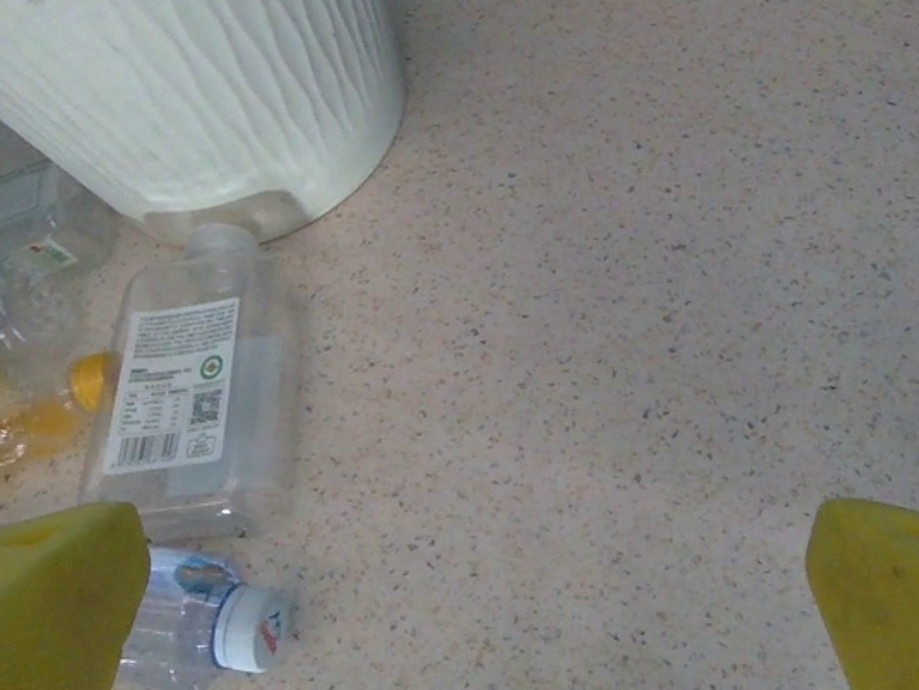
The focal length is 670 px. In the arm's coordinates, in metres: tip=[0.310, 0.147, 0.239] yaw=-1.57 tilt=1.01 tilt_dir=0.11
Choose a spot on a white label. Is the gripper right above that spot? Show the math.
White label: pixel (171, 406)
Spot straight below the gripper: (561, 637)
Error right in the image ≈ -0.173 m
Error up in the image ≈ 0.096 m
Image right, in the arm's axes = (cos(yaw), sin(yaw)) = (cos(-1.57), sin(-1.57)) = (0.001, -1.000)
Image up, in the arm's axes = (-sin(yaw), cos(yaw)) = (1.000, 0.001)
Move = error right × image right + error up × image up = -0.173 × (0.001, -1.000) + 0.096 × (1.000, 0.001) = (0.096, 0.173) m
New position = tip + move = (0.310, 0.147) + (0.096, 0.173) = (0.406, 0.320) m
Length of the move = √(0.096² + 0.173²) = 0.198 m
Lined up (within 0.02 m)? 0.198 ≥ 0.02, so no
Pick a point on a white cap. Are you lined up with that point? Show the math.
White cap: pixel (254, 617)
Spot straight below the gripper: (561, 637)
Error right in the image ≈ -0.122 m
Error up in the image ≈ 0.006 m
Image right, in the arm's axes = (cos(yaw), sin(yaw)) = (cos(-1.57), sin(-1.57)) = (0.001, -1.000)
Image up, in the arm's axes = (-sin(yaw), cos(yaw)) = (1.000, 0.001)
Move = error right × image right + error up × image up = -0.122 × (0.001, -1.000) + 0.006 × (1.000, 0.001) = (0.006, 0.122) m
New position = tip + move = (0.310, 0.147) + (0.006, 0.122) = (0.316, 0.269) m
Length of the move = √(0.006² + 0.122²) = 0.122 m
Lined up (within 0.02 m)? 0.122 ≥ 0.02, so no
